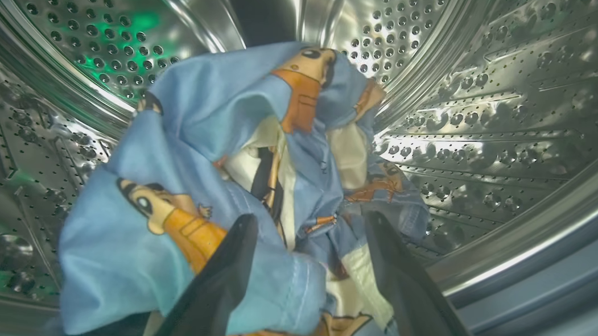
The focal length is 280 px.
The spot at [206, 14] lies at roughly 282 mm from the camera.
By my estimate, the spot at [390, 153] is 348 mm from the camera.
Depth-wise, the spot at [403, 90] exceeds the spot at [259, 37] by 61 mm.
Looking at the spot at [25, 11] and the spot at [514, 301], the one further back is the spot at [25, 11].
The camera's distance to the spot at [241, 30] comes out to 294 mm.
